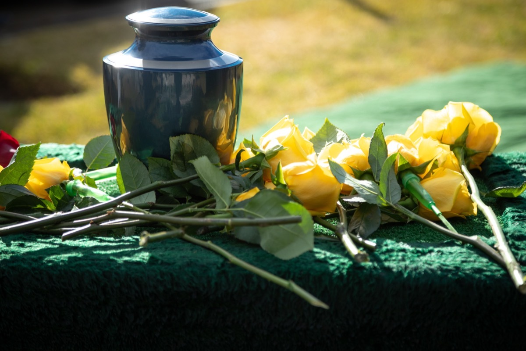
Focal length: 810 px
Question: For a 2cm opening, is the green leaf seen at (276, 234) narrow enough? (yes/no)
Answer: No

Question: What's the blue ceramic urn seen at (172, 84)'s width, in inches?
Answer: 6.7in

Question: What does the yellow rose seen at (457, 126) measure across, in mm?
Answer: 81mm

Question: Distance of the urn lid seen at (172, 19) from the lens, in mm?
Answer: 908mm

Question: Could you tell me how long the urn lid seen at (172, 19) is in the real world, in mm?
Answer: 103mm

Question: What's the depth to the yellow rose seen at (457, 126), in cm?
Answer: 99.6cm

